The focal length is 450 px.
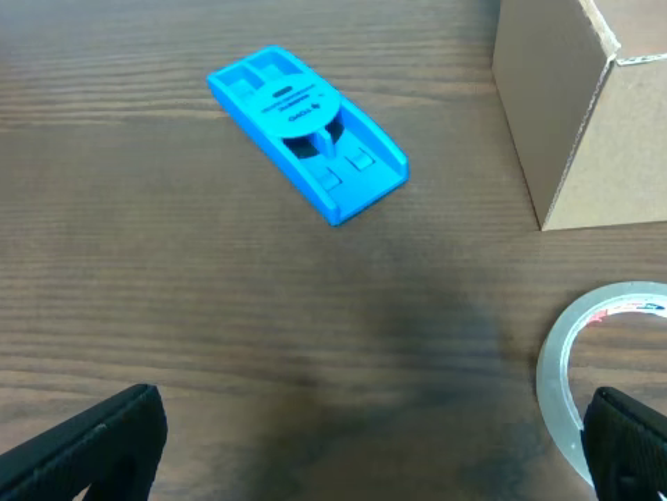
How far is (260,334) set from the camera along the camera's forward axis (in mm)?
213

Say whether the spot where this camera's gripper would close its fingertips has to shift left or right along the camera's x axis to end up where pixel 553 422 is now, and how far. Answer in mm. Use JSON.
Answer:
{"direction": "right", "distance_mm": 77}

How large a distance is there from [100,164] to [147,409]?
238 millimetres

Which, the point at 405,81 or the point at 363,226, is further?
the point at 405,81

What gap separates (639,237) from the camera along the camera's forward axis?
0.686 ft

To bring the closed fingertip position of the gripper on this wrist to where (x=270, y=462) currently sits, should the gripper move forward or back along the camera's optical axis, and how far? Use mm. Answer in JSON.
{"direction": "forward", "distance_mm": 87}

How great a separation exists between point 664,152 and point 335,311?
6.14 inches

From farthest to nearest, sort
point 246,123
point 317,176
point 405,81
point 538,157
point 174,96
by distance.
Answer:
point 174,96 > point 405,81 > point 246,123 > point 317,176 > point 538,157

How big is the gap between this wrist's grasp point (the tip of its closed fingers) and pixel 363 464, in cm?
9.5

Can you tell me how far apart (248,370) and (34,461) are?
0.139m

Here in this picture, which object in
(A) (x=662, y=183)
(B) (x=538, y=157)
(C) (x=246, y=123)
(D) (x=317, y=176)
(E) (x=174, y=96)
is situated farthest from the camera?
(E) (x=174, y=96)

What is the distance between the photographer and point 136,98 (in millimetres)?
326

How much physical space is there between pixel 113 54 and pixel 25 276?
198 millimetres

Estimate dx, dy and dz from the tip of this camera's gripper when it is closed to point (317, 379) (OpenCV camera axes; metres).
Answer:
(-0.013, 0.022, 0.102)

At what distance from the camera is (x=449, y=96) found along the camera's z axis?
28.3 centimetres

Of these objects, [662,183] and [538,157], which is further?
[538,157]

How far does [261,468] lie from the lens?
18.1 cm

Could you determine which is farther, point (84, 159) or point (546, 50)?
point (84, 159)

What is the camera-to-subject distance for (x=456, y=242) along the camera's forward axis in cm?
22.3

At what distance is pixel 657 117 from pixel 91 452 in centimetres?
19.8

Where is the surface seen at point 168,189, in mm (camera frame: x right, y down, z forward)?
(-96, -35, 272)

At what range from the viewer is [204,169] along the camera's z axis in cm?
27.8

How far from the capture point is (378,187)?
0.239 metres

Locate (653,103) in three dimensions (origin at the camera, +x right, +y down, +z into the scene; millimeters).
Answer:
(115, -53, 152)

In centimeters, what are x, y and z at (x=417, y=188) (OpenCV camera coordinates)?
(4.7, -3.4, 24.6)

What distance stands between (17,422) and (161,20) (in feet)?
1.037

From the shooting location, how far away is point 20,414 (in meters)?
0.210
